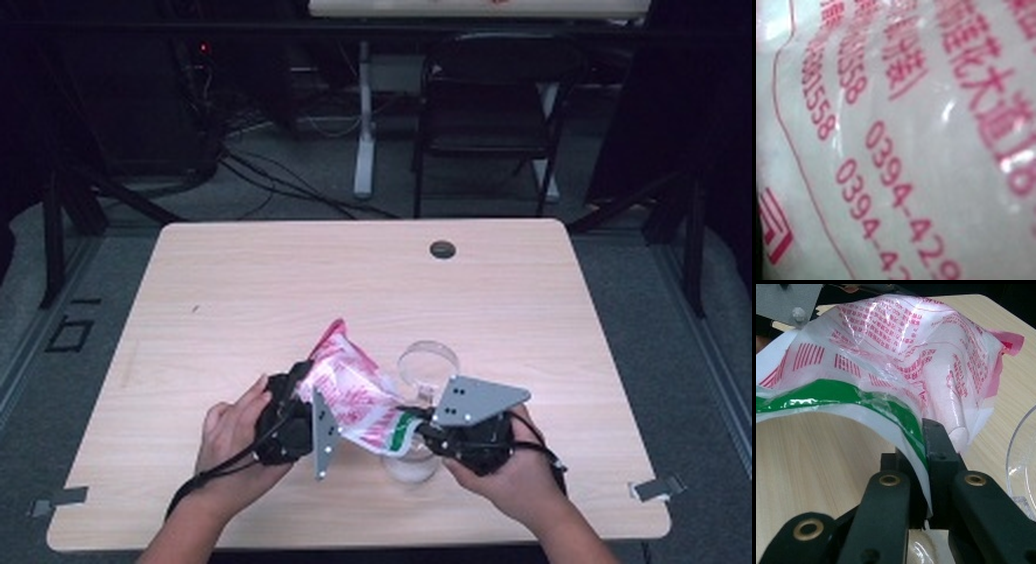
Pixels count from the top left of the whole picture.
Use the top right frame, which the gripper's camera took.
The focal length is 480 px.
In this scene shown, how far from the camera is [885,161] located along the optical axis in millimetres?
57

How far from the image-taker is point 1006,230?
0.050 m

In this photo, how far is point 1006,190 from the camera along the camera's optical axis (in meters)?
0.049

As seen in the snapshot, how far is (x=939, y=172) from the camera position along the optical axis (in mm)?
53

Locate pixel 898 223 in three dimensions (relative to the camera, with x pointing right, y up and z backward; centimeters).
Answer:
(0.0, -1.0, -5.6)

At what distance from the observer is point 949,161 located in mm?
53

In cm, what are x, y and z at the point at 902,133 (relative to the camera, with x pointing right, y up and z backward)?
(0.1, 0.1, -5.6)

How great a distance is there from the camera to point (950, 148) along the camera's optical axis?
0.052m

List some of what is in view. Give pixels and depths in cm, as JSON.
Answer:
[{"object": "bag", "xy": [1028, 144], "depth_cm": 4.9}]

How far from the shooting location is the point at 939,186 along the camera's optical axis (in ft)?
0.175

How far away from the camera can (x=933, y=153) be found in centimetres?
5.4
